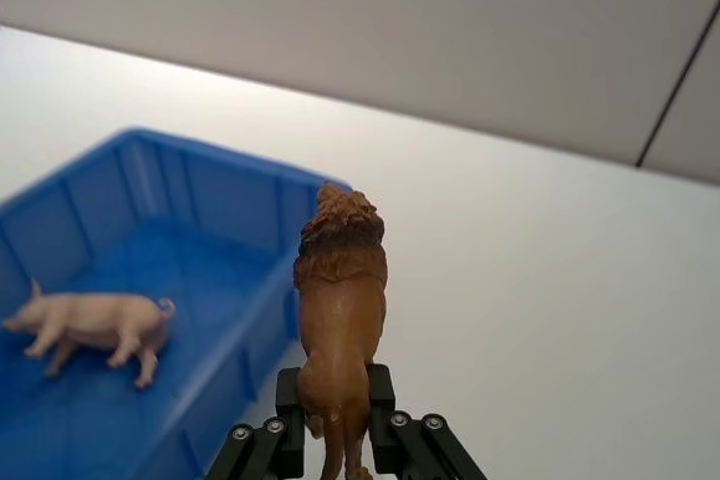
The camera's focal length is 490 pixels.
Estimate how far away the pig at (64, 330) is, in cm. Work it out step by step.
True size ≈ 9.0 cm
Edges: (4, 322), (163, 344)
Size in pixels = √((163 - 4)² + (344 - 322)²) = 161 px
Distance from the camera = focal length × true size / size in pixels = 490 × 9.0 / 161 = 27.4 cm
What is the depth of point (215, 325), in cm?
30.5
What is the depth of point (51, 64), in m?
0.616
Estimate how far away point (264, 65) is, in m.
0.578
